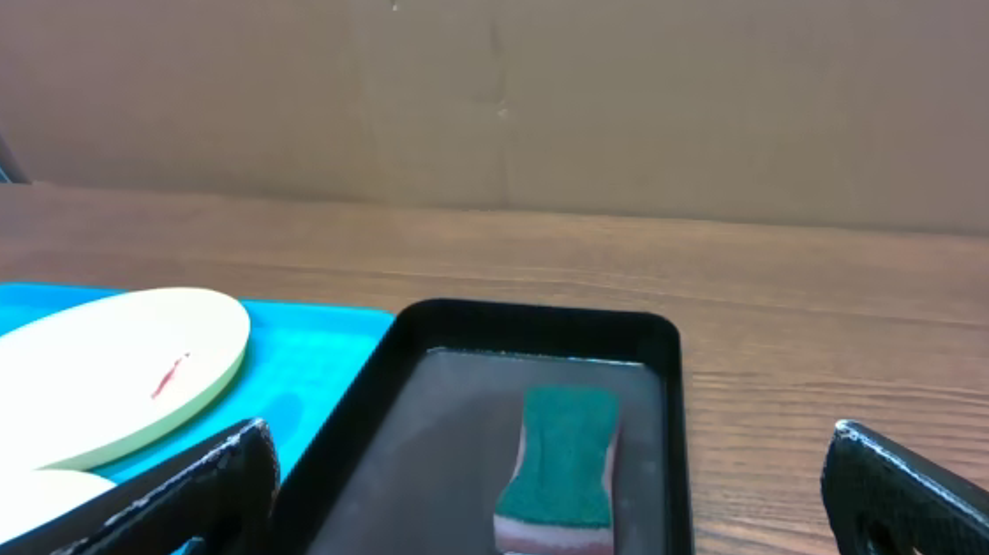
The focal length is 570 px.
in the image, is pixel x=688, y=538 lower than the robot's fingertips yes
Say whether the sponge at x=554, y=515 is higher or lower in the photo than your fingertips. lower
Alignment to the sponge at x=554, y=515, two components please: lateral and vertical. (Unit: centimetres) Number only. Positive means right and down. (0.3, 14.9)
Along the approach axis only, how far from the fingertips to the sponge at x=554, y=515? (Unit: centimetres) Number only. 11.1
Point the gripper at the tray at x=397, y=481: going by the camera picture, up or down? down
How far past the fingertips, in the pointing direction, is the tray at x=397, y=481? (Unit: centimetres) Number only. 15.5
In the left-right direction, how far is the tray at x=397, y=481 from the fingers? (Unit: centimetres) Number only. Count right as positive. -8.2
